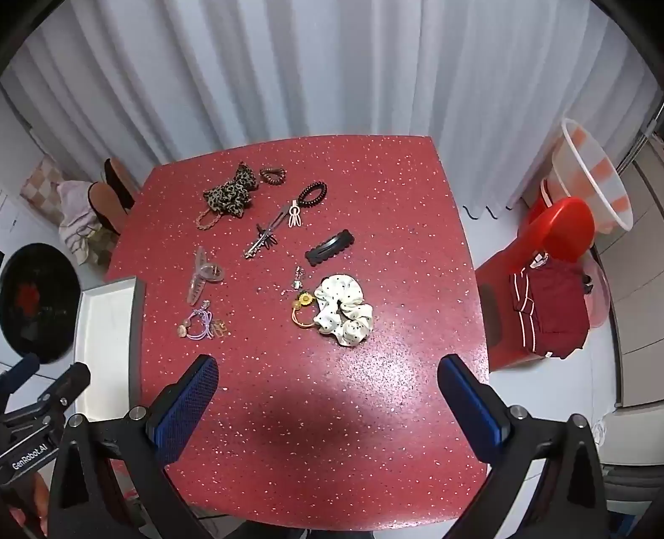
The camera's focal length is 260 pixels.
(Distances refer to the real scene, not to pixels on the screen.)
Quick check: how far is the point at (308,433) from the point at (439,297)? Tell me briefly.
approx 27.5 centimetres
camera to the point at (480,245) distance pls
Tell me briefly.
Roughly 107.9 centimetres.
please estimate depth for the point at (308,433)
Tell me briefly.
Somewhere near 29.8 centimetres.
How much is the distance from the point at (157,379) to the point at (502,445)? Tell me briefly.
About 46.6 centimetres apart.
For this photo, is the point at (502,445) or the point at (431,301) closer to the camera? Answer in a sentence.
The point at (502,445) is the nearer one.
dist the point at (454,471) to the point at (480,245)? Tell me briefly.
~105.3 centimetres
